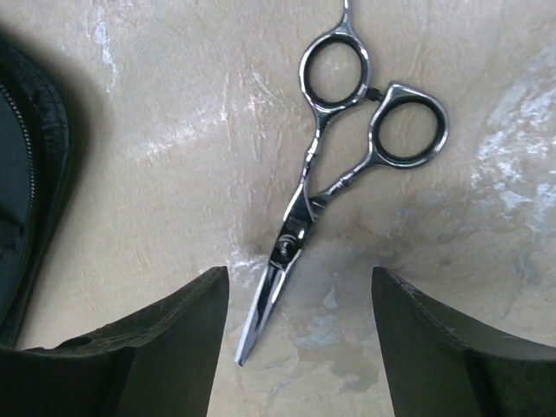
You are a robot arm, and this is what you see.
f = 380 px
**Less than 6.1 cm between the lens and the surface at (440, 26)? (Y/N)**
N

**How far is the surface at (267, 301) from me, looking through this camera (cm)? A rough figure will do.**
around 17 cm

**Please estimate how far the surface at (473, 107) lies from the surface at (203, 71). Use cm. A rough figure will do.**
around 10 cm

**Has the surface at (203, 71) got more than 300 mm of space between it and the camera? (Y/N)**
N

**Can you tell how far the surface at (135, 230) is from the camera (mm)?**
around 176 mm

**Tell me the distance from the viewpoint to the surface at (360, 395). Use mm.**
around 177 mm

